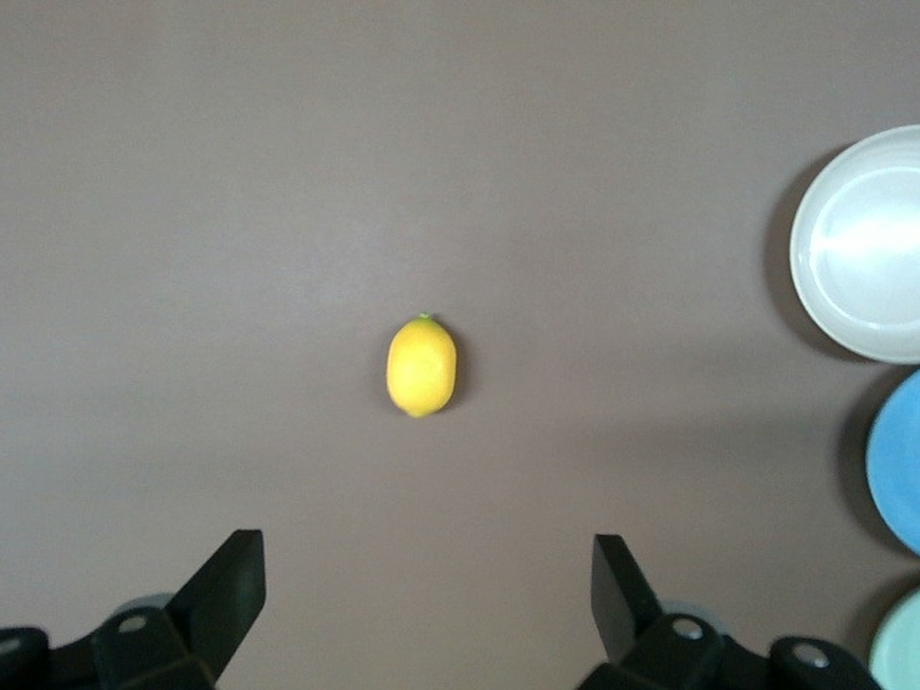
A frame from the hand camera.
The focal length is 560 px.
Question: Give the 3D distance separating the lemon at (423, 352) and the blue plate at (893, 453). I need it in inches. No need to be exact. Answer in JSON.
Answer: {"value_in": 17}

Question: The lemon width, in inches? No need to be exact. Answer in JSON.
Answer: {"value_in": 2}

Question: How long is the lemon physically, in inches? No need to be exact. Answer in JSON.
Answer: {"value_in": 4}

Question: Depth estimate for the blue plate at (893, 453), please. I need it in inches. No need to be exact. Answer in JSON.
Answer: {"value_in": 19}

